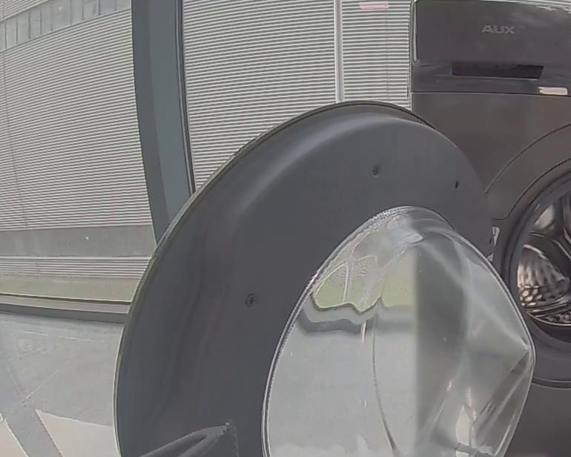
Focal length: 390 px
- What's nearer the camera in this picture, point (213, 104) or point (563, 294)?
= point (563, 294)
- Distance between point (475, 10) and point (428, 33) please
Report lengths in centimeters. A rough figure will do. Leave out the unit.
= 7
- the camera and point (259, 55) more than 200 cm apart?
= no
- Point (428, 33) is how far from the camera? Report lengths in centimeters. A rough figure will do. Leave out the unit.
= 41
